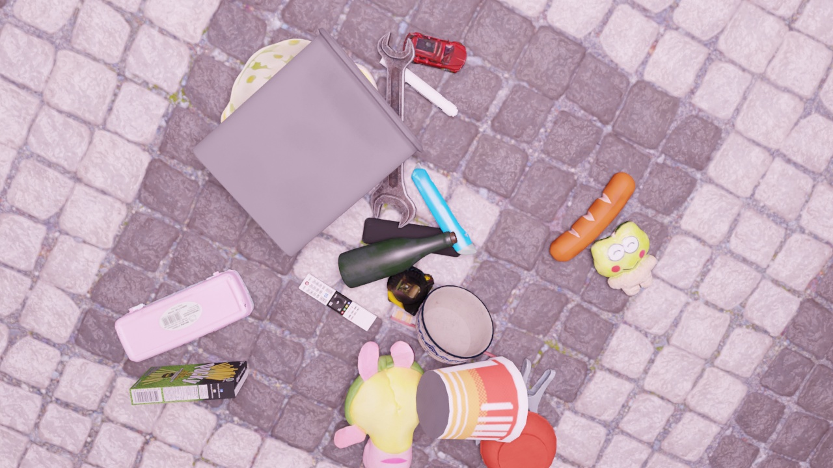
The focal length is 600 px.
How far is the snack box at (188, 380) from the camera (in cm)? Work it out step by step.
Endpoints: (130, 387), (245, 379)
Real span ≈ 17.2 cm
Span in the image = √((245 − 130)² + (387 − 379)²) = 115 px
Distance from the camera = focal length × real span ÷ span in the image = 600 × 17.2 ÷ 115 = 89.7 cm
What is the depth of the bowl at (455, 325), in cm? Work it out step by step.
Endpoints: (454, 285), (454, 364)
Real span ≈ 11.8 cm
Span in the image = 364 − 285 = 79 px
Distance from the camera = focal length × real span ÷ span in the image = 600 × 11.8 ÷ 79 = 89.6 cm
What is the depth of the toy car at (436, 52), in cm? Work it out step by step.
Endpoints: (406, 37), (466, 51)
Real span ≈ 8.6 cm
Span in the image = √((466 − 406)² + (51 − 37)²) = 62 px
Distance from the camera = focal length × real span ÷ span in the image = 600 × 8.6 ÷ 62 = 83.2 cm
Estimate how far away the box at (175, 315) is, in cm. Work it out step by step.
Endpoints: (119, 340), (247, 288)
Real span ≈ 20.7 cm
Span in the image = √((247 − 119)² + (340 − 288)²) = 138 px
Distance from the camera = focal length × real span ÷ span in the image = 600 × 20.7 ÷ 138 = 90.0 cm
